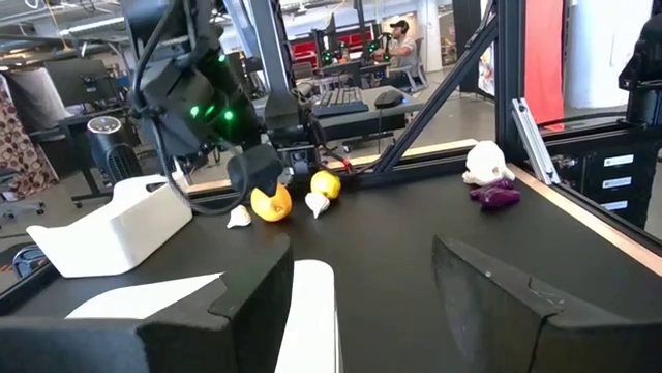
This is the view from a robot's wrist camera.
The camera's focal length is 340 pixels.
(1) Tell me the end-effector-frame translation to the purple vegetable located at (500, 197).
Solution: 20 cm right, then 10 cm down, then 31 cm forward
